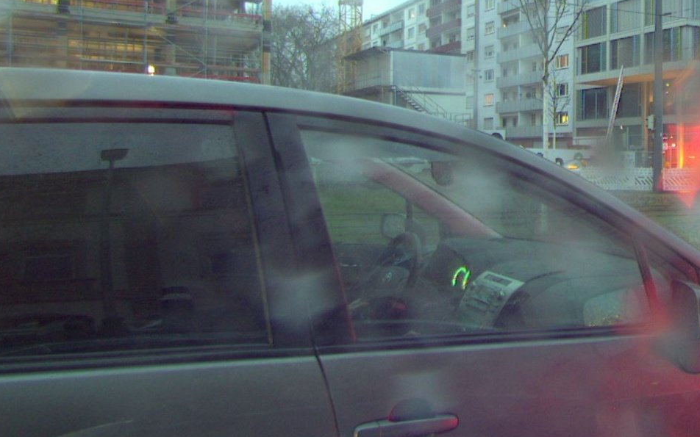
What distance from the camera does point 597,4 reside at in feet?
196

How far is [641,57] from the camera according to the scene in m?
54.9

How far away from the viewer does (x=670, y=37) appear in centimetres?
5155

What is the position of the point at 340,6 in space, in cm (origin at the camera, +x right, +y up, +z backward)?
(-83, 1862, -6646)

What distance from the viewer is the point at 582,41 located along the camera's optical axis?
62.6 meters

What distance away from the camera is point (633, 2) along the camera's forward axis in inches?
2183

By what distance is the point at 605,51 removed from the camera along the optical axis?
58837 millimetres

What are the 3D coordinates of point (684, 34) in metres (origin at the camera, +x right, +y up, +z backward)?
(25.14, 13.26, -50.45)

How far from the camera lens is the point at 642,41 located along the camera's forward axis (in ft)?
179

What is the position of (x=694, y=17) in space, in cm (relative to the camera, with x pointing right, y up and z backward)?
(2601, 1454, -5039)

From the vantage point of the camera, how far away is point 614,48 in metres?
58.2

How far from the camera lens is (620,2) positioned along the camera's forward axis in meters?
56.9
